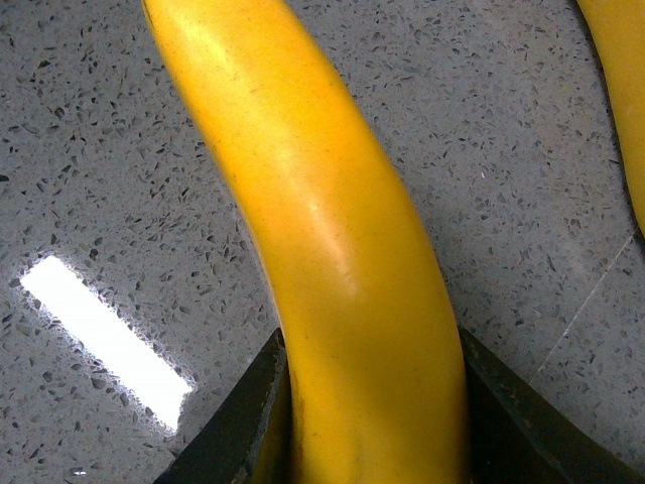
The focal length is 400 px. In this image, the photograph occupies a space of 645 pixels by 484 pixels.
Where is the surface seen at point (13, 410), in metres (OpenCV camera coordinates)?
(-0.079, 0.042, 0.102)

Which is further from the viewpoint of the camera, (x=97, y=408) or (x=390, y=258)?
(x=97, y=408)

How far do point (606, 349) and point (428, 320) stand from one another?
0.092 m

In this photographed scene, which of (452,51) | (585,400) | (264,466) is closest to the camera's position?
(264,466)

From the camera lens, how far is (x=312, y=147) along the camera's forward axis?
0.072m

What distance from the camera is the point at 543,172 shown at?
0.450ft

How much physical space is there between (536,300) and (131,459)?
126 millimetres

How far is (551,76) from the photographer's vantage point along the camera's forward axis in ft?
0.481

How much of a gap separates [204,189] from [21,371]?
68 millimetres

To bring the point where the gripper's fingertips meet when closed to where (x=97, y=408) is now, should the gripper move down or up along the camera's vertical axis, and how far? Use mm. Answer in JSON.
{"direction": "down", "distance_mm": 20}

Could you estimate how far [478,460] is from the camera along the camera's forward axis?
83mm

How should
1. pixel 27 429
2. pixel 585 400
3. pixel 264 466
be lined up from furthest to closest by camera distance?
pixel 585 400, pixel 27 429, pixel 264 466

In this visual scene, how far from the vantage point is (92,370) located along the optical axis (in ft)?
0.347

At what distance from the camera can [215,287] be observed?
4.50 inches

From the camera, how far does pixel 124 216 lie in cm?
11.5

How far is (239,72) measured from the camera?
0.246 ft

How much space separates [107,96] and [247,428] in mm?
110

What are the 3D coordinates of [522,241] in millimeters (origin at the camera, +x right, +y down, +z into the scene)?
(65, -2, 130)

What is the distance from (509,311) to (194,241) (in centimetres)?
9.8

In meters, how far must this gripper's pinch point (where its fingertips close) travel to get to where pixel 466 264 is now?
0.048

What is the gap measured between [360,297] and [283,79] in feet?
0.140

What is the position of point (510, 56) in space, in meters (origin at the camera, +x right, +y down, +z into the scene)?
(0.069, -0.070, 0.146)

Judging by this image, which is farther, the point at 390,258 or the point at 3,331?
the point at 3,331

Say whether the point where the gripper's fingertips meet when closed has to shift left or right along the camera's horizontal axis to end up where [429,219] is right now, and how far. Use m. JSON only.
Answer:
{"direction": "right", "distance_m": 0.026}

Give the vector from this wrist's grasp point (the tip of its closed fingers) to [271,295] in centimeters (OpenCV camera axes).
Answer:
(-2.3, -0.8, 1.5)

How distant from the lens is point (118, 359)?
107 millimetres

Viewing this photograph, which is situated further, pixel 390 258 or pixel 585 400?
pixel 585 400
